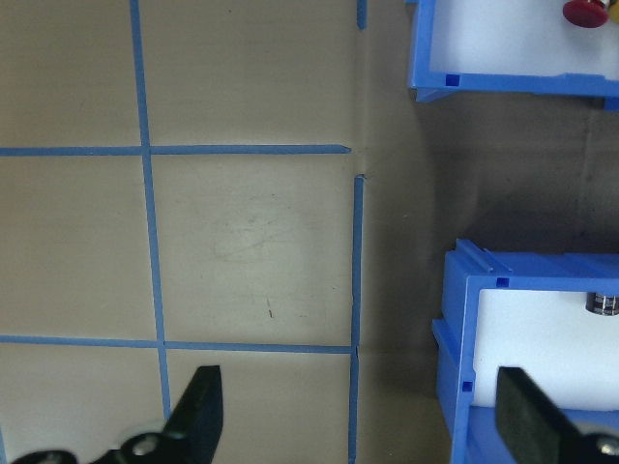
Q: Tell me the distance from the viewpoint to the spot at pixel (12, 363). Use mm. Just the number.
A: 578
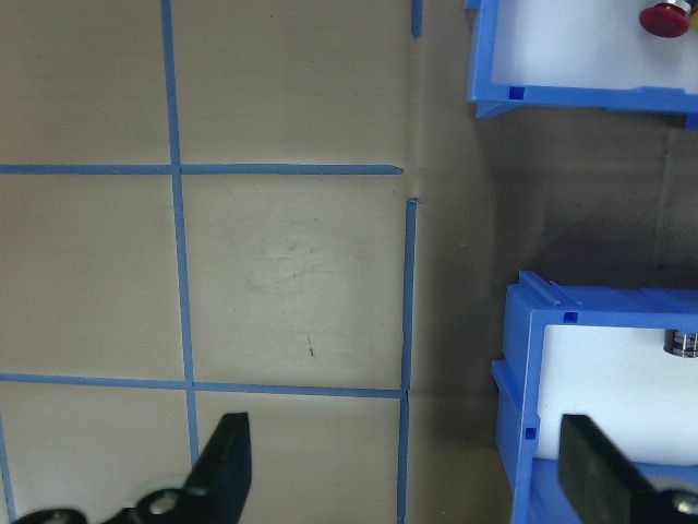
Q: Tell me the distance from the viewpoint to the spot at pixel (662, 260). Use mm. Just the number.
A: 489
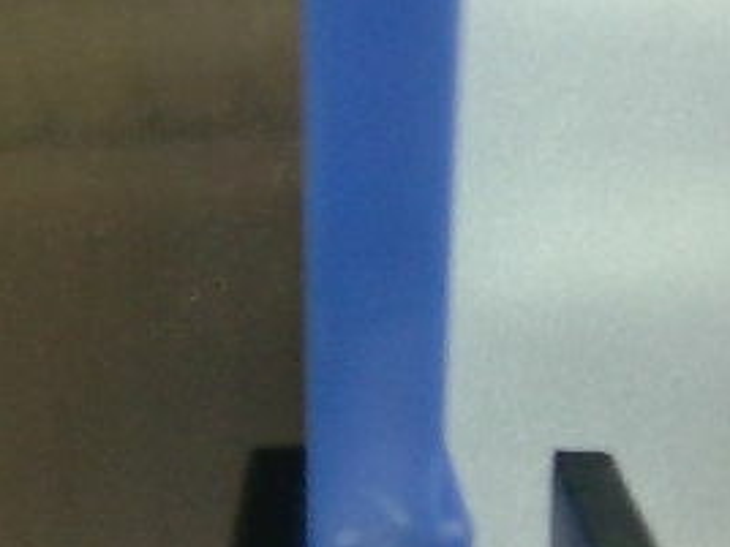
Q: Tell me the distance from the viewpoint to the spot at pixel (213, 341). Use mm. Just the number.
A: 253
